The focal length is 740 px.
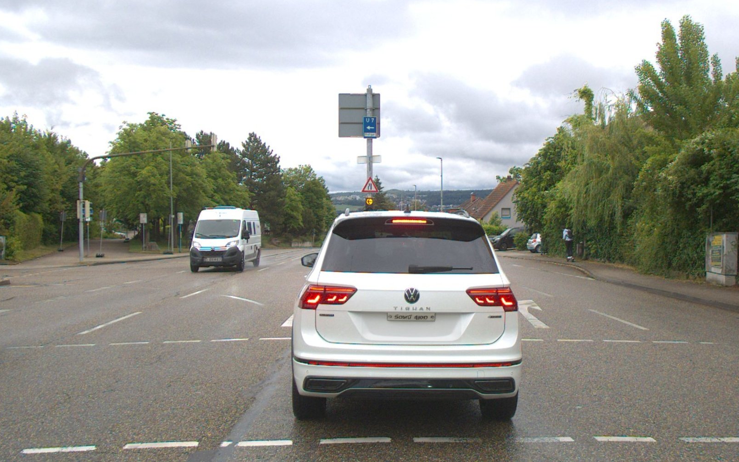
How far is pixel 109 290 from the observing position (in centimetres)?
2081

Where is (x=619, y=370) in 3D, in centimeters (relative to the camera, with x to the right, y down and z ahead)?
(281, 149, 824)

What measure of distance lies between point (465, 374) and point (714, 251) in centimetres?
1788

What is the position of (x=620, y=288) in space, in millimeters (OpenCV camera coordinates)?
(7099, 1561, 20667)

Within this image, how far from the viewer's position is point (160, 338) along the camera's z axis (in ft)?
35.4

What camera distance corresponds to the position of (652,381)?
764 centimetres

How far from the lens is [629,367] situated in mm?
8380

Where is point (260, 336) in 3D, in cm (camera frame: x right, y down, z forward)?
(-159, 148, 1094)

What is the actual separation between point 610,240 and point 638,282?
14.7 metres

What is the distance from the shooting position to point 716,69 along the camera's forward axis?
75.5 feet

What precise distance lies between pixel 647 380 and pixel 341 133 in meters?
28.9

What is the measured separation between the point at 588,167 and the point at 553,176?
13.9 m

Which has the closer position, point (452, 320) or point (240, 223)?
point (452, 320)

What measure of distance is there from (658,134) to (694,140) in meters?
2.83

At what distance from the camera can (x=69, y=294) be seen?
19908mm

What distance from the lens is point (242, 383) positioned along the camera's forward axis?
7.37 metres

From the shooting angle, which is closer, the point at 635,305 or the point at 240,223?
the point at 635,305

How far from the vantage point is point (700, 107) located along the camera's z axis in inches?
902

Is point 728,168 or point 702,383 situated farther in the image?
point 728,168

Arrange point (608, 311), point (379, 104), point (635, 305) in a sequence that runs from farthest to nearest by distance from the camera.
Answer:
point (379, 104)
point (635, 305)
point (608, 311)

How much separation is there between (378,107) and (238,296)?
64.4ft

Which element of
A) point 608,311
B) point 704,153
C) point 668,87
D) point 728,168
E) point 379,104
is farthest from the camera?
point 379,104

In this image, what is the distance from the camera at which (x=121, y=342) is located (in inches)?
421
